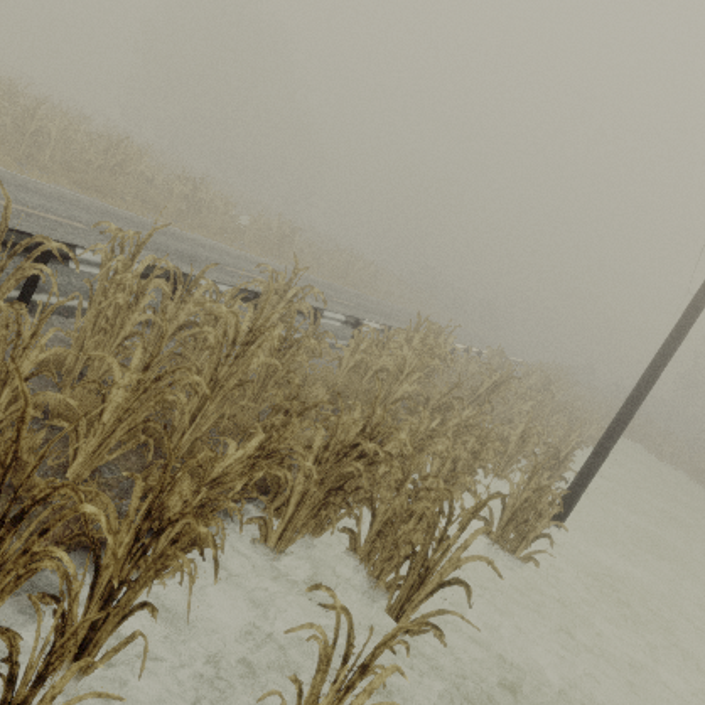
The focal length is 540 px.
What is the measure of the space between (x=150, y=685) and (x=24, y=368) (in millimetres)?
2399

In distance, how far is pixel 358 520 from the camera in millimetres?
5990

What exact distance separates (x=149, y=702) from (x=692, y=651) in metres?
9.49

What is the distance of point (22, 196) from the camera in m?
10.7

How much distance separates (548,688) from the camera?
6.19 meters

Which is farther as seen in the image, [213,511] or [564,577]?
[564,577]

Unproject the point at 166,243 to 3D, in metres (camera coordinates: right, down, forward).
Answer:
(-4.59, -2.77, 13.58)

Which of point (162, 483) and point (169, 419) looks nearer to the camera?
point (162, 483)

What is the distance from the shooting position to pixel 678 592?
1218 cm

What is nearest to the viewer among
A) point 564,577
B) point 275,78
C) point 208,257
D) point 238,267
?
point 564,577

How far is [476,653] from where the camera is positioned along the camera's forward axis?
6.09 m

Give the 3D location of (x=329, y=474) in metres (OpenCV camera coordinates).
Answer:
(-0.20, 1.14, 5.27)

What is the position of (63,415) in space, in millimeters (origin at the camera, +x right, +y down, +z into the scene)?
(-2529, 530, 4987)

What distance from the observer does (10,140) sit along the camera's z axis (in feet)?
52.7

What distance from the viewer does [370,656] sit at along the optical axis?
316 centimetres

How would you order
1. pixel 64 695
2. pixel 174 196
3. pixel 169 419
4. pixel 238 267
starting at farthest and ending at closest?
pixel 174 196
pixel 238 267
pixel 169 419
pixel 64 695

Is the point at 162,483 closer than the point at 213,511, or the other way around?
the point at 162,483

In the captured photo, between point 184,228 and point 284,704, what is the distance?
1760 cm

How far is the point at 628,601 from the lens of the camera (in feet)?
32.7

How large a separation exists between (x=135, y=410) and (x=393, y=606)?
3001 millimetres

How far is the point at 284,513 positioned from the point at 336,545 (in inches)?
60.5
